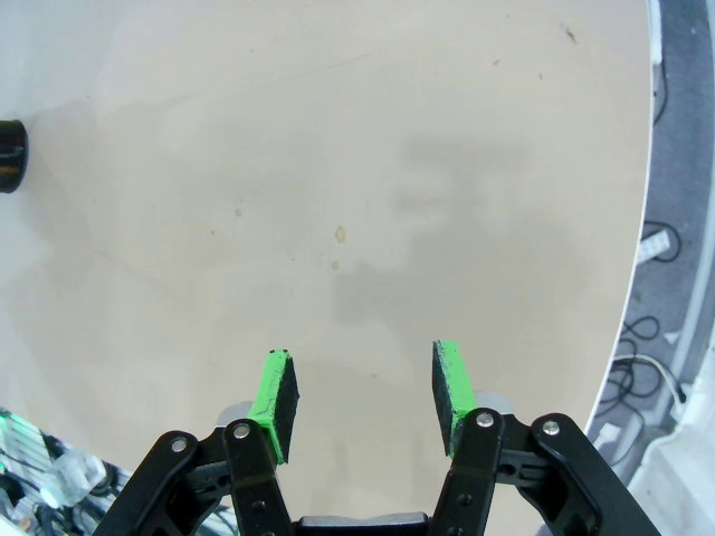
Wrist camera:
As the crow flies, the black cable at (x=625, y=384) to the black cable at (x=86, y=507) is 1.495 m.
